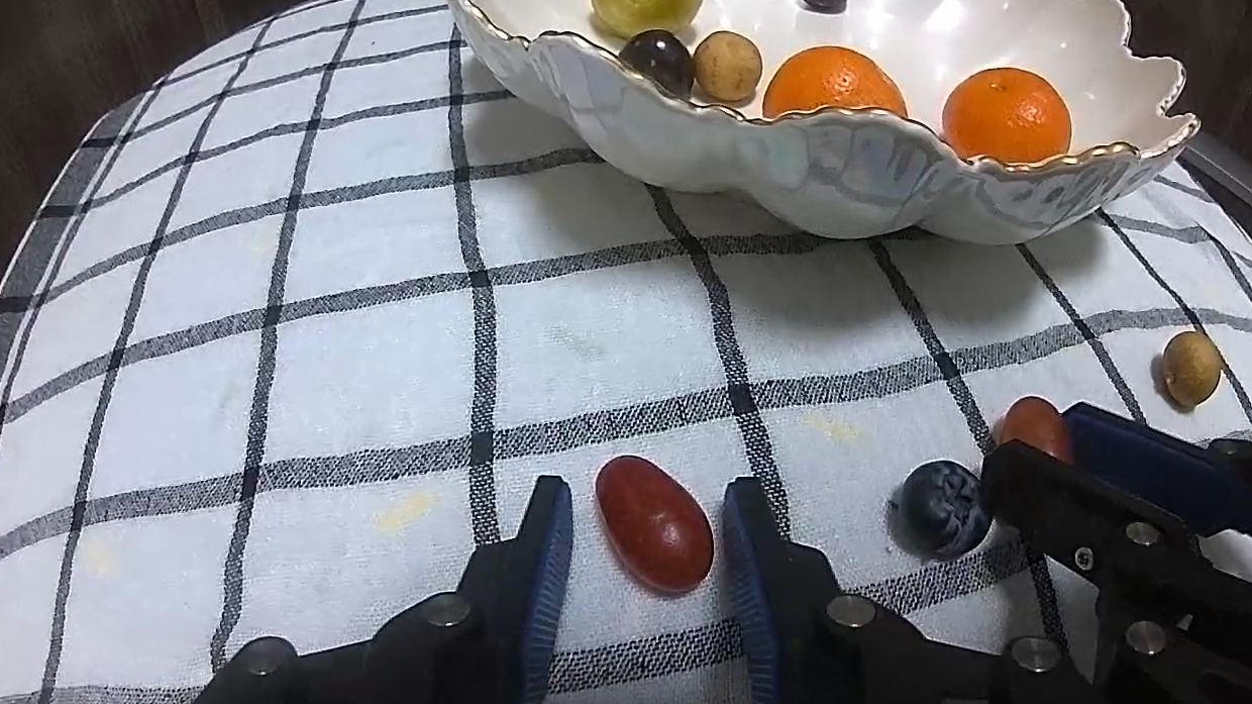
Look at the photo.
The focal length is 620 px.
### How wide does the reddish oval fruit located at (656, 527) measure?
1.8 cm or so.

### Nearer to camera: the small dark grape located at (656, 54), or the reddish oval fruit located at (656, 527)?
The reddish oval fruit is closer to the camera.

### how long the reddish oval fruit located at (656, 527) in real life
About 3.0 cm, I think.

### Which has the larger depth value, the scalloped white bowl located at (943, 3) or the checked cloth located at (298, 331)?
The scalloped white bowl, I'd say.

